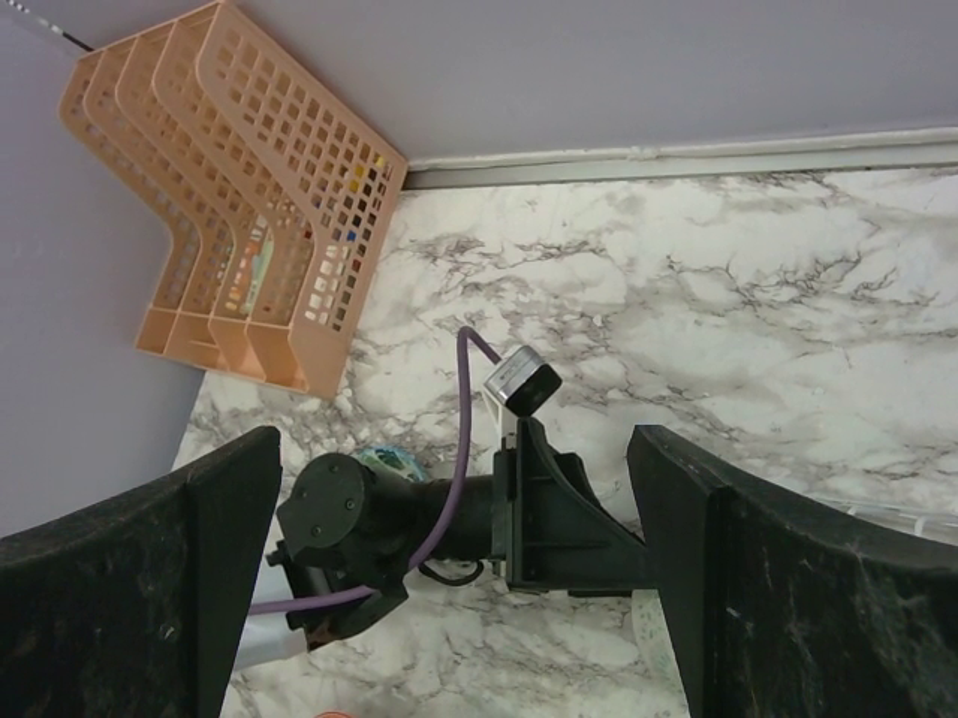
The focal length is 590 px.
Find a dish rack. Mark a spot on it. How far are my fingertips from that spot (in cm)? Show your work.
Where the fingertips would meet: at (454, 434), depth ≈ 14.9 cm
Dish rack: at (237, 302), depth ≈ 75.9 cm
Ahead = object depth − fingertip depth = 75.9 − 14.9 = 61.0 cm
Right of the fingertips ≈ -30.9 cm
Down from the fingertips ≈ -9.4 cm
Distance = √(ahead² + right² + down²) = √(61.0² + (-30.9)² + (-9.4)²) = 69.0 cm
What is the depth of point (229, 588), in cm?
11.6
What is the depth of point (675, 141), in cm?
55.4
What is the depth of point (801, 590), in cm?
7.3
